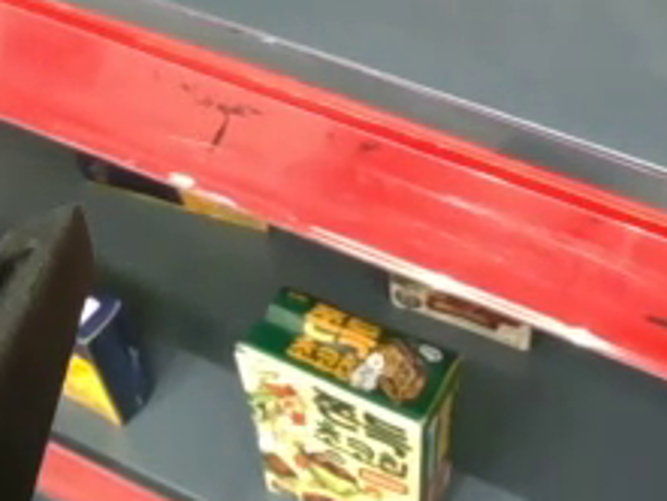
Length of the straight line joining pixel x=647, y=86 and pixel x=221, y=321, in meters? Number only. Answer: 0.498
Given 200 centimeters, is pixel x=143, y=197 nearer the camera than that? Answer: Yes
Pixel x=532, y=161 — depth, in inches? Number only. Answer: 9.6
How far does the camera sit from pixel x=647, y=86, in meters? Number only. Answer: 0.250
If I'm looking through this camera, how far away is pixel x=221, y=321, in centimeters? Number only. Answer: 71.4
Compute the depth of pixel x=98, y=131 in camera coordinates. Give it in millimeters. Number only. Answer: 294
